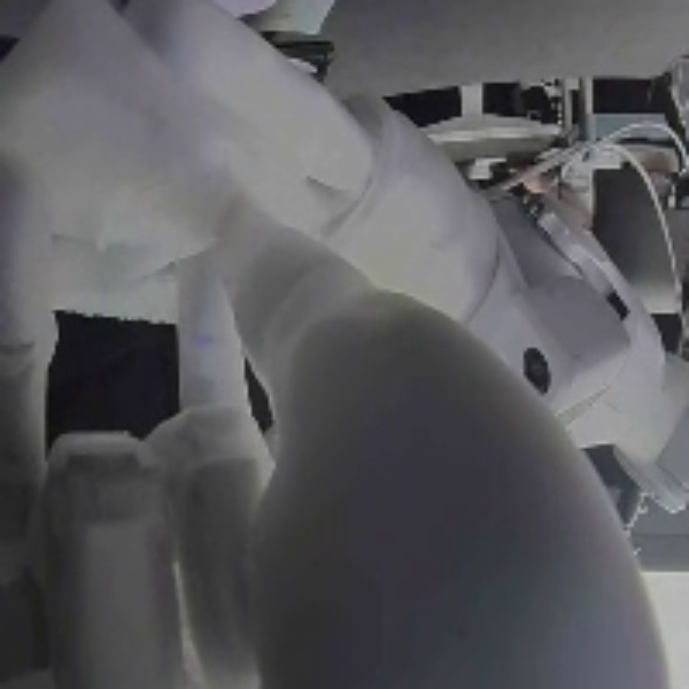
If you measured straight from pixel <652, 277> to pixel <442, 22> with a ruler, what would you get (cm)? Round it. About 115 centimetres
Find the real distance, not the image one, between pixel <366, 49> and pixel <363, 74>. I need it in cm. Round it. About 8 centimetres
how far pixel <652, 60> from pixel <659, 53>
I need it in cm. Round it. About 3 centimetres
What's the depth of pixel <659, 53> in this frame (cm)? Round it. About 46 centimetres
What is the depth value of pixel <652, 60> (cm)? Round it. About 49 centimetres
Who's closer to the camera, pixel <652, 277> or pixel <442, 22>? Pixel <442, 22>
